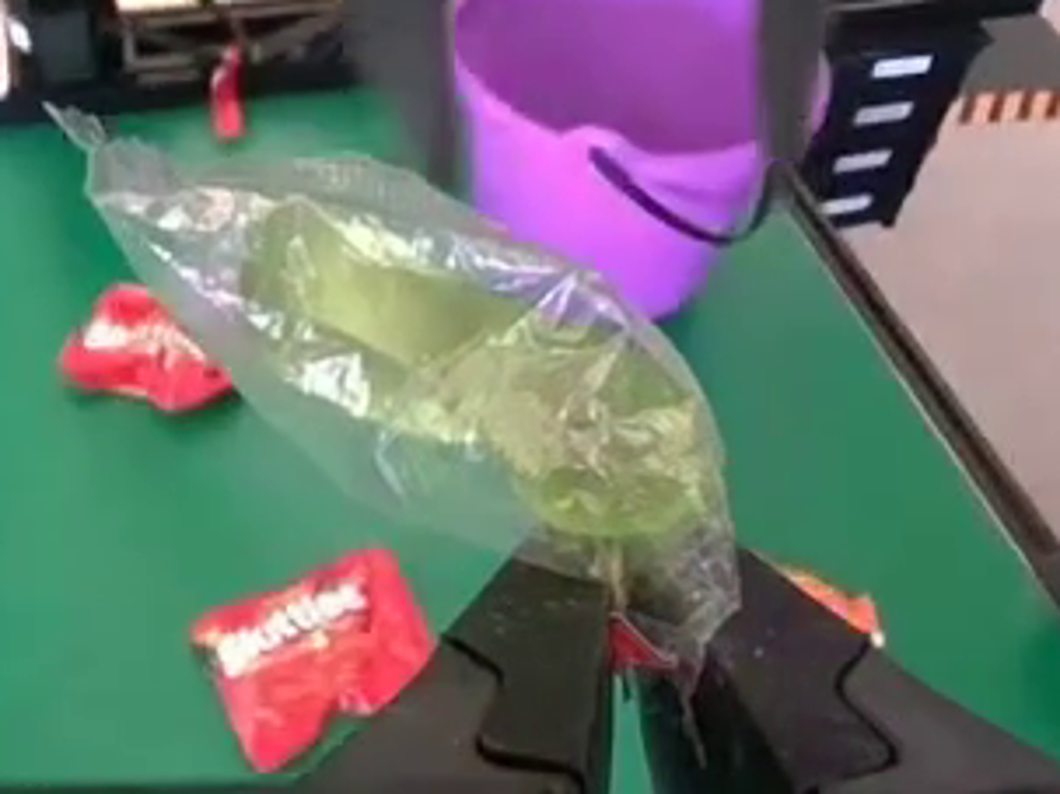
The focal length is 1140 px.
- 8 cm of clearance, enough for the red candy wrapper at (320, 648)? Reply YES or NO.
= YES
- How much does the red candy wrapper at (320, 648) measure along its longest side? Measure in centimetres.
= 7.9
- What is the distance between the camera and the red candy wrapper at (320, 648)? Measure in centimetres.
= 41.9
